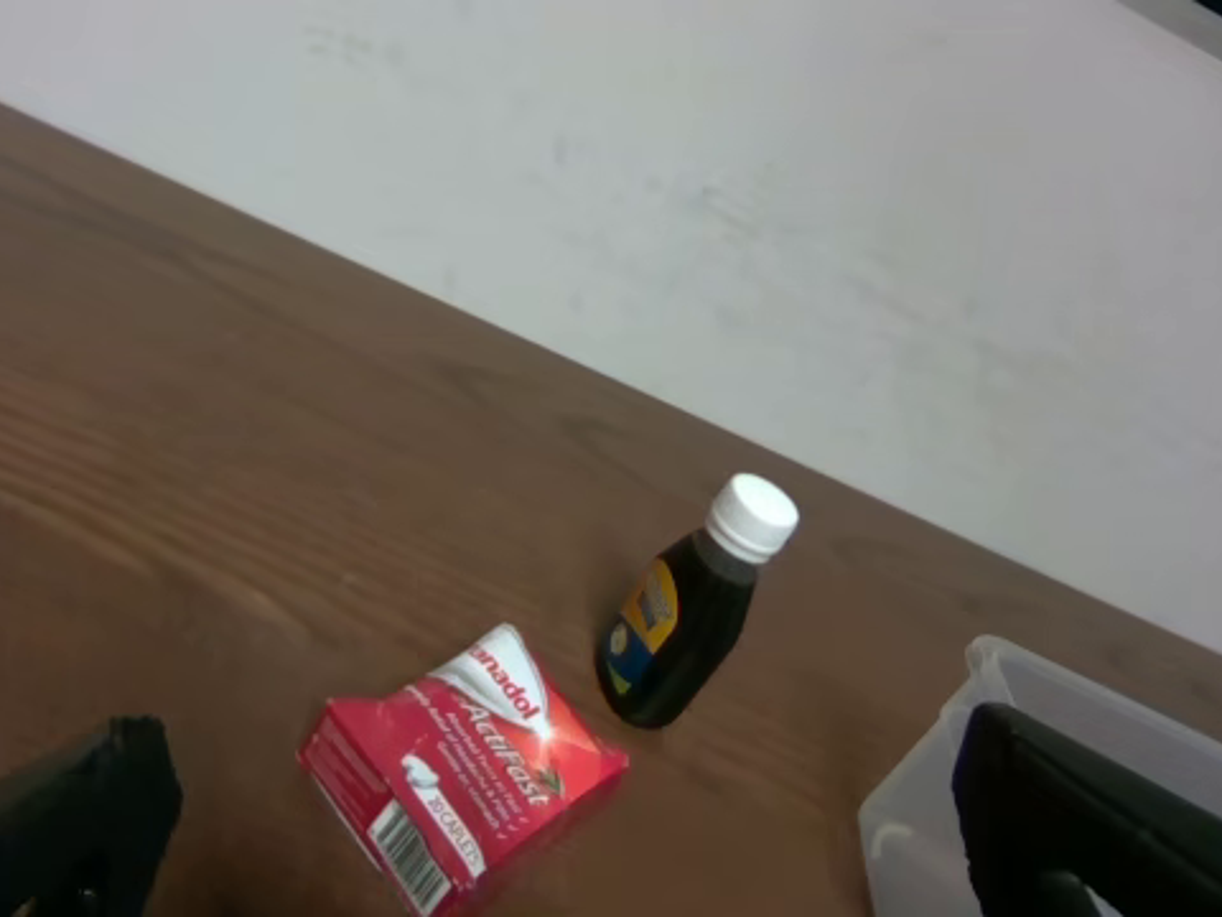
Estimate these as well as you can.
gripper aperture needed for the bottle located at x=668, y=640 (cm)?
4.2cm

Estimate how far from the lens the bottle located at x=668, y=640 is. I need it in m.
0.325m

